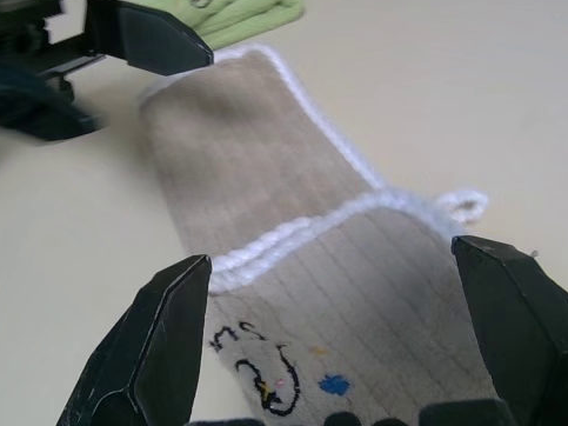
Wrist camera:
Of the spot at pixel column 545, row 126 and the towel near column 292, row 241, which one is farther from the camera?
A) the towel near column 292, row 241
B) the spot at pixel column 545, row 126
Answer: B)
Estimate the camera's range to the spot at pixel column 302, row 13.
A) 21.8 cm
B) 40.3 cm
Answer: B)
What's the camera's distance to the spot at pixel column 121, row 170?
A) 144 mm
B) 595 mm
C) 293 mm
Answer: C)
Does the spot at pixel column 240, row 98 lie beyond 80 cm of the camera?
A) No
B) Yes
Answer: A)
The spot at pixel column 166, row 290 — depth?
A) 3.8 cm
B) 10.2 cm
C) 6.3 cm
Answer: B)
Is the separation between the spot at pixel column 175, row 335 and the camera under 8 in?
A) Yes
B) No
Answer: A)
